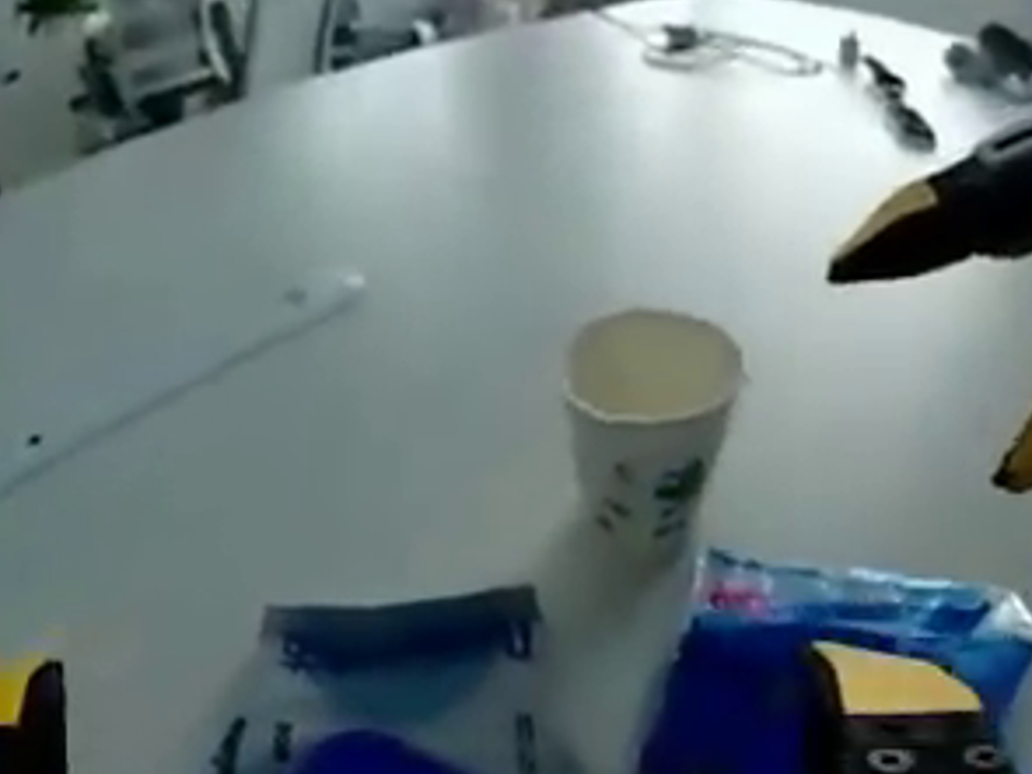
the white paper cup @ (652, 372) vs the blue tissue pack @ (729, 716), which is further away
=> white paper cup
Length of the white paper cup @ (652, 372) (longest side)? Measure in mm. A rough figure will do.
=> 91
